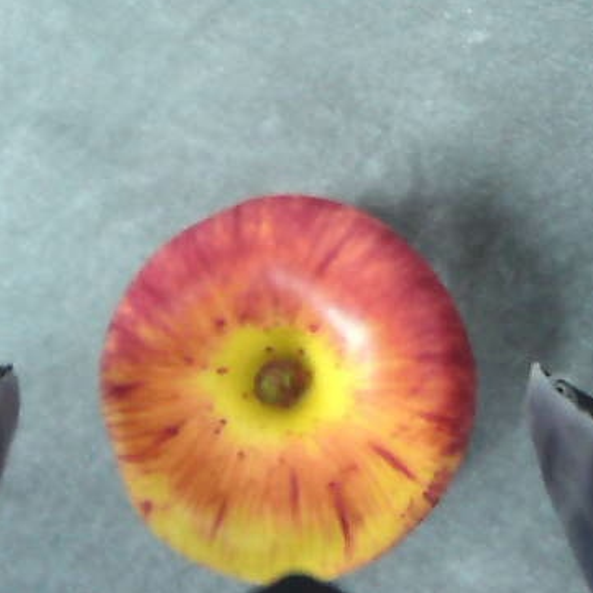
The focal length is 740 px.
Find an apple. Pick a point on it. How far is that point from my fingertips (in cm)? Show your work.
Where the fingertips would meet: pixel (288, 385), depth ≈ 13.4 cm
Apple: pixel (288, 375), depth ≈ 11.7 cm
Ahead = object depth - fingertip depth = 11.7 - 13.4 = -1.7 cm
Right of the fingertips ≈ 0.0 cm
Down from the fingertips ≈ -0.5 cm
Distance = sqrt(ahead^2 + right^2 + down^2) = sqrt((-1.7)^2 + 0.0^2 + (-0.5)^2) = 1.8 cm
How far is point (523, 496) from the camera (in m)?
0.16
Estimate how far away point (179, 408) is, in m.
0.12
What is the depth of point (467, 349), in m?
0.12
